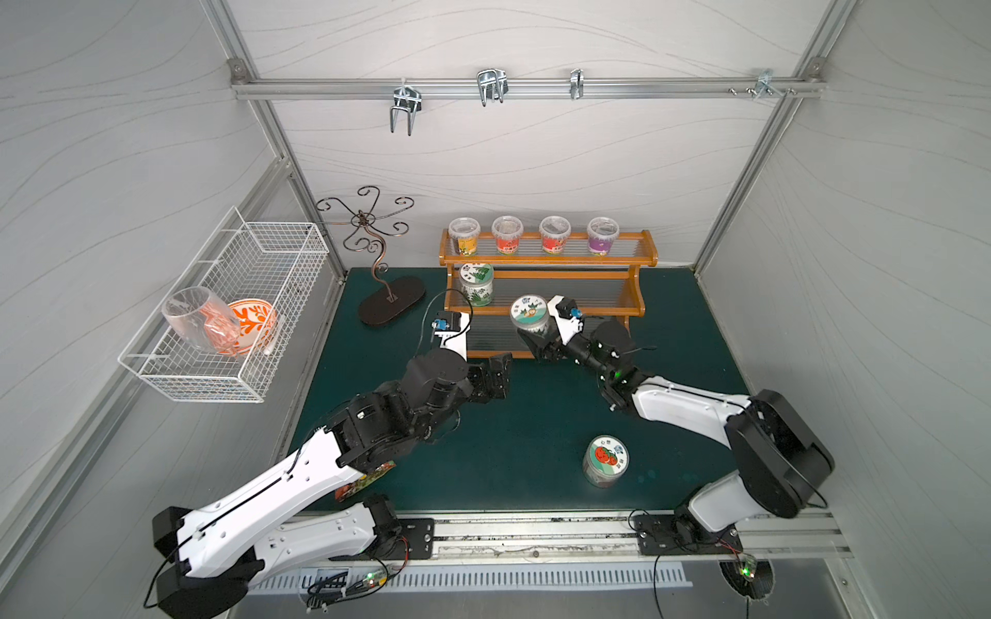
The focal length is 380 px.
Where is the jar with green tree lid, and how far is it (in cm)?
(477, 278), 89.5 cm
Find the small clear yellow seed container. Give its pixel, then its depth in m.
(464, 231), 0.828 m
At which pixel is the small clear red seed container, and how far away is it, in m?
(507, 230), 0.837 m
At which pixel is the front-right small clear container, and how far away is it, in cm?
(602, 230), 84.2 cm
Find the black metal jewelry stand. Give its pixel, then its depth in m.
(401, 292), 1.156 m
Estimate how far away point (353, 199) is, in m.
0.948
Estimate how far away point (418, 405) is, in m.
0.460
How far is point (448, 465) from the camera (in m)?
0.852
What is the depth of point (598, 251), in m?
0.862
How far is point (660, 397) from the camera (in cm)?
60.1
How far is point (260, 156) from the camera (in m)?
0.875
